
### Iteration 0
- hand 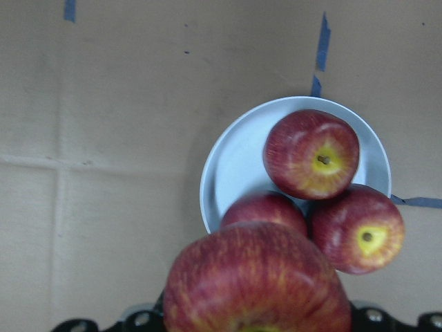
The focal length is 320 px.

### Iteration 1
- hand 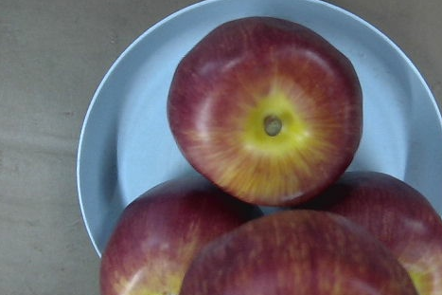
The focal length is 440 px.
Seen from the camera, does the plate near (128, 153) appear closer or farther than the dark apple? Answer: farther
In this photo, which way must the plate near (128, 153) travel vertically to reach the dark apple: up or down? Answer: up
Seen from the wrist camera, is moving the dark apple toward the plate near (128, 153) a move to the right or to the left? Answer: left
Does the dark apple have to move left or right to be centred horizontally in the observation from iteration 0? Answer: left
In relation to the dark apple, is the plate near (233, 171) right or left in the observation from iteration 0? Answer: left
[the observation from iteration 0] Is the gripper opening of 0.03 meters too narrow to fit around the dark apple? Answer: yes
